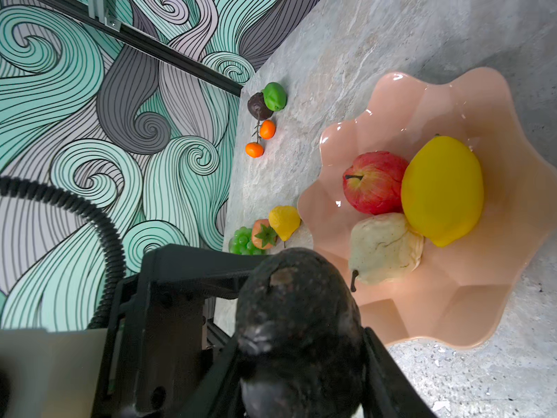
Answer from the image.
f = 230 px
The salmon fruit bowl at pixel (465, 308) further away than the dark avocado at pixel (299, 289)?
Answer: yes
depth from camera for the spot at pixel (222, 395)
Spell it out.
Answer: seven centimetres
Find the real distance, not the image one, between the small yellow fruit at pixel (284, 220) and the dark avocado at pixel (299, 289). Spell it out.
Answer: thirty-three centimetres
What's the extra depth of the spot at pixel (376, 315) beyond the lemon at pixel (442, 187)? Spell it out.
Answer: six centimetres
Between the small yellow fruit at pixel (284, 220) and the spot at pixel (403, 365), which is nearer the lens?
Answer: the spot at pixel (403, 365)
